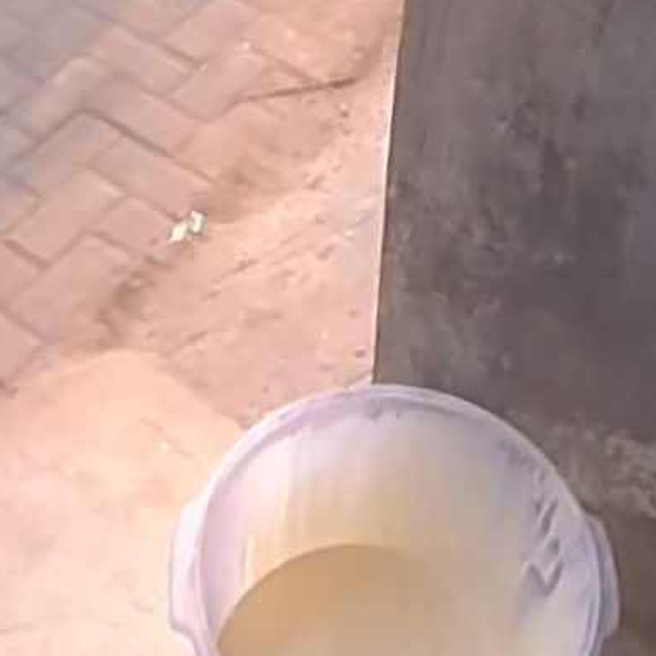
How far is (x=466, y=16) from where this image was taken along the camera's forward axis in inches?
24.86

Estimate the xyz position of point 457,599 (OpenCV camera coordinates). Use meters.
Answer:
(0.082, 0.170, 0.775)

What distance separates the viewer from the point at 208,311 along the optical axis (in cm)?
205.6

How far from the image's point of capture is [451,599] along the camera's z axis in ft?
2.55

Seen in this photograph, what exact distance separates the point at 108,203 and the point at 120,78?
1.197ft

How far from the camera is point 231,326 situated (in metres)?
2.05

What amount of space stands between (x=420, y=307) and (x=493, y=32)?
0.895 feet

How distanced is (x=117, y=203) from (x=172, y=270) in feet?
0.58

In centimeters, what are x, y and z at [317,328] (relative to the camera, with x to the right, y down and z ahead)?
(-1.7, -0.1, 207.7)

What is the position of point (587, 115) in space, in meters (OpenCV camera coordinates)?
(0.136, -0.111, 0.630)

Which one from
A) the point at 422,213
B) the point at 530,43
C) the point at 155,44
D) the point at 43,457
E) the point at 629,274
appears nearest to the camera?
the point at 530,43

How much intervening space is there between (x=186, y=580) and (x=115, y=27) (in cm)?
201.0

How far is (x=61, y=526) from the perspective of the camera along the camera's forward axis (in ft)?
5.77

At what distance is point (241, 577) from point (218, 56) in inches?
70.95

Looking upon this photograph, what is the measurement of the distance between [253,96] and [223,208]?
296 mm

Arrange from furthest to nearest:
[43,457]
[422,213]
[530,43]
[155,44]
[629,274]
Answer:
[155,44]
[43,457]
[422,213]
[629,274]
[530,43]

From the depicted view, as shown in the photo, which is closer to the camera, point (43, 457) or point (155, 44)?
point (43, 457)

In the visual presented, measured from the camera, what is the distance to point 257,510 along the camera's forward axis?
728 millimetres

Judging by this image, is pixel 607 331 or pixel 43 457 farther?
pixel 43 457

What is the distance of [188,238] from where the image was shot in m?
2.14

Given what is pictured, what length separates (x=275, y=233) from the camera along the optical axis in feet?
7.30

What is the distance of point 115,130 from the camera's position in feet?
7.73

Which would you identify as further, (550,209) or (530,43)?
(550,209)
